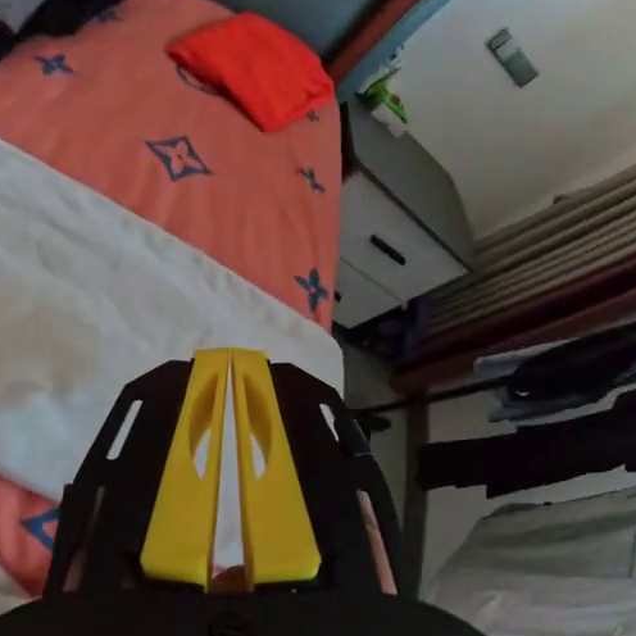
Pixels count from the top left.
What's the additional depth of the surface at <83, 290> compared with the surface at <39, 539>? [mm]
93 millimeters
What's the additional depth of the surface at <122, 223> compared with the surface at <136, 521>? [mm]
309 millimeters
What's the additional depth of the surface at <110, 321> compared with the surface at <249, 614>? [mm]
269 millimeters
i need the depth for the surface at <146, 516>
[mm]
57 millimeters
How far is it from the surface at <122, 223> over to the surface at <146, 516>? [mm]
392 millimeters
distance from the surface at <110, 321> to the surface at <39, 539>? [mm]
223 millimeters
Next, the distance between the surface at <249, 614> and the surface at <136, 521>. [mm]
29 millimeters
